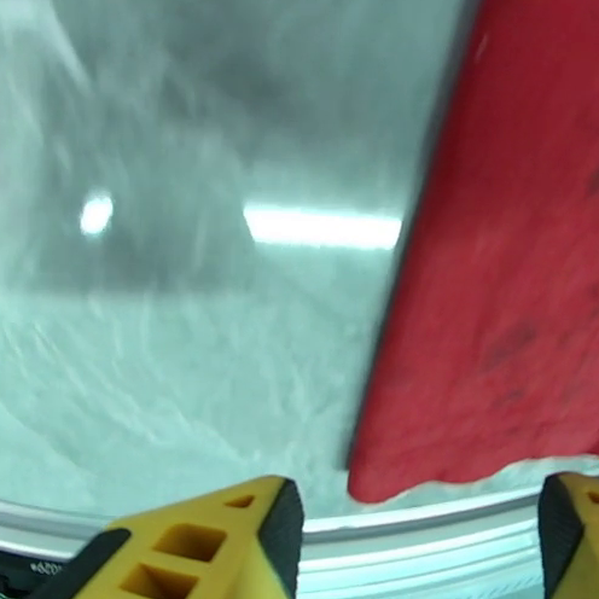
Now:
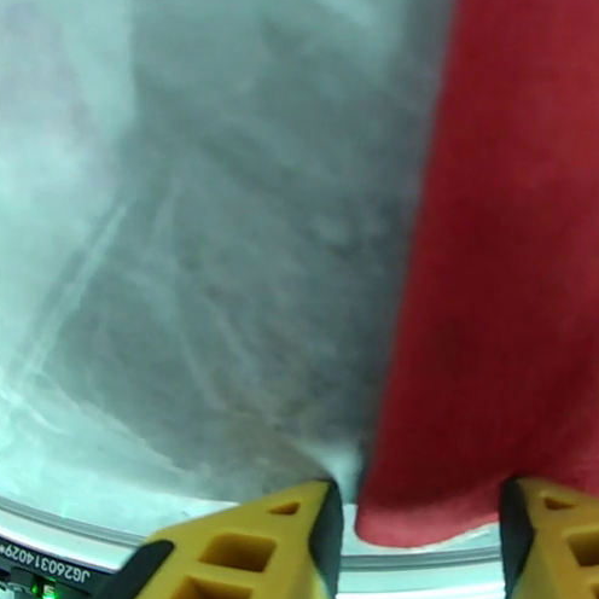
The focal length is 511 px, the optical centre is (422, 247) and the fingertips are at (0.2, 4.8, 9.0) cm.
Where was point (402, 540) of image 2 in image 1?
[375, 496]
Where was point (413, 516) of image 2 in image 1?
[382, 474]
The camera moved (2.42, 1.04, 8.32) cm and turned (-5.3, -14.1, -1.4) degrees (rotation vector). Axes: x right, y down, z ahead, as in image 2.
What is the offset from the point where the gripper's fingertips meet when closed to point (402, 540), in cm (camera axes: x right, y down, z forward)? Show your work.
In image 1: (375, 496)
Lens distortion: small
With the camera's turn undone = (375, 496) rotated by (5.3, 14.1, 1.4) degrees = (496, 441)
Parallax in y = 441 − 540 = -99 px
Pixels from centre = 441 − 247 = 194 px
Depth = (focal length × move down − pixels from centre × move ahead) ÷ parallax = (511 × 1.04 − 194 × 8.32) ÷ (-99) = (531.44 − 1614.08) ÷ (-99) = -1082.64 ÷ (-99) = 10.9 cm
Right of the camera ≈ -0.5 cm
Down from the camera ≈ 7.2 cm
From the fingertips = (right, down, depth) − fingertips = (-0.5, 7.2, 10.9) − (0.2, 4.8, 9.0) = (-0.7, 2.4, 1.9) cm
If I closed now, would that point be between the fingertips? no
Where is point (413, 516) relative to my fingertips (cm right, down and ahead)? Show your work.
In image 1: (382, 474)
Lens distortion: small
With the camera's turn undone = (382, 474) rotated by (5.3, 14.1, 1.4) degrees = (503, 422)
Parallax in y = 422 − 516 = -94 px
Pixels from centre = 422 − 247 = 175 px
Depth = (focal length × move down − pixels from centre × move ahead) ÷ parallax = (511 × 1.04 − 175 × 8.32) ÷ (-94) = (531.44 − 1456) ÷ (-94) = -924.56 ÷ (-94) = 9.8 cm
Right of the camera ≈ -0.2 cm
Down from the camera ≈ 5.8 cm
From the fingertips = (right, down, depth) − fingertips = (-0.2, 5.8, 9.8) − (0.2, 4.8, 9.0) = (-0.4, 1.0, 0.8) cm
If I closed now, would that point be between the fingertips? maybe
